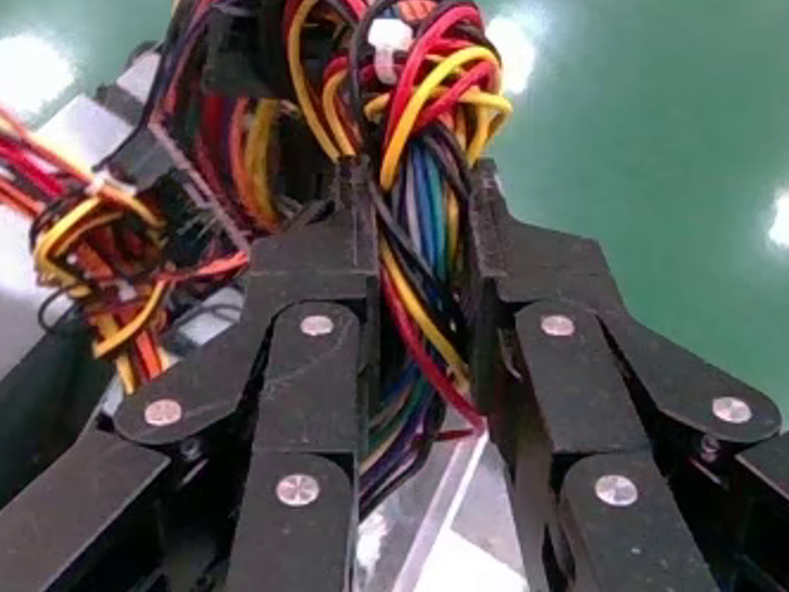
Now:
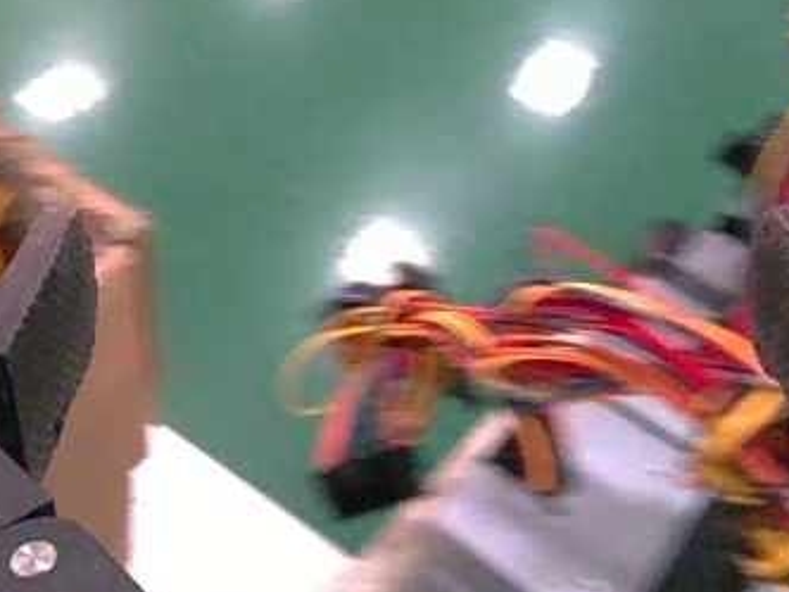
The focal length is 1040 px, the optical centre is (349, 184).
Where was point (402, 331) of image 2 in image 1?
out of view
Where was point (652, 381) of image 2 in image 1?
[8, 192]
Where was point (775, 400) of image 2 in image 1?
[99, 209]
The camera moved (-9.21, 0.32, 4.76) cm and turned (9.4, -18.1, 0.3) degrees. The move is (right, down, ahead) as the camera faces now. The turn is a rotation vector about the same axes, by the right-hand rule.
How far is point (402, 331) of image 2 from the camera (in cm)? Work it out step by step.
Match in image 1: out of view, so can't triangulate
Estimated depth ≈ 41.9 cm
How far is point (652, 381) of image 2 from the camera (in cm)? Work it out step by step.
Match in image 1: (8, 192)
Lens distortion: small
With the camera's turn undone = (8, 192) rotated by (-9.4, 18.1, -0.3) degrees = (347, 362)
Shift in x = 347 − 652 = -305 px
Pixels from centre = 347 − 349 = -2 px
Depth = (focal length × move right − pixels from centre × move ahead) / shift = (1040 × (-9.21) − (-2) × 4.76) / (-305) = (-9578.4 − (-9.52)) / (-305) = -9568.88 / (-305) = 31.4 cm
